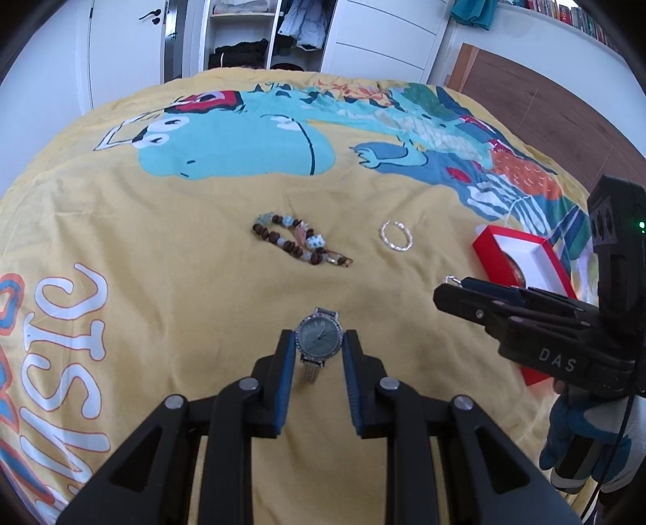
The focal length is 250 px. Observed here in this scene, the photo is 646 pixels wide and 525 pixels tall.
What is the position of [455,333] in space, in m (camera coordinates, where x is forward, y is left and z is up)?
(0.207, -0.130, -0.058)

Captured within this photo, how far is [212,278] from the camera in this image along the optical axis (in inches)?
7.54

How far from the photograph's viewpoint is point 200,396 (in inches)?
5.34

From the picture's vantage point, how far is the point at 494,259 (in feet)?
0.817

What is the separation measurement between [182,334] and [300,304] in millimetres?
96

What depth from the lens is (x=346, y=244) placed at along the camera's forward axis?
247 millimetres

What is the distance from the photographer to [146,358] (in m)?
0.139

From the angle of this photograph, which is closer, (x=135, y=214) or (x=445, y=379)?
(x=445, y=379)

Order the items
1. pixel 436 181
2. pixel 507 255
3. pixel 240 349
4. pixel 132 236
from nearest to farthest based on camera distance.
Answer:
pixel 240 349, pixel 132 236, pixel 507 255, pixel 436 181

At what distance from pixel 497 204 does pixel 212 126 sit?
0.555m

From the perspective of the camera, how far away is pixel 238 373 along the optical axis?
153 mm

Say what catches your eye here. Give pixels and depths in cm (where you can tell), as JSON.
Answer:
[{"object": "silver wristwatch", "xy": [319, 338], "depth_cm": 11.4}, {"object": "hoop", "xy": [396, 237]}, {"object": "bracelet", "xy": [299, 244]}]

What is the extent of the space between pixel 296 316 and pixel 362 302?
60mm

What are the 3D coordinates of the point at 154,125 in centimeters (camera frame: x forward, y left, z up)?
(34.9, 33.0, 29.3)

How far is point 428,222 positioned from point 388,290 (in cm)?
13.2

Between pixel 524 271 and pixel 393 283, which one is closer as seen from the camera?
pixel 393 283

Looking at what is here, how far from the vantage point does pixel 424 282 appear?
0.239 meters

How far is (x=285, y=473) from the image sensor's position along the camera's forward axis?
116 mm
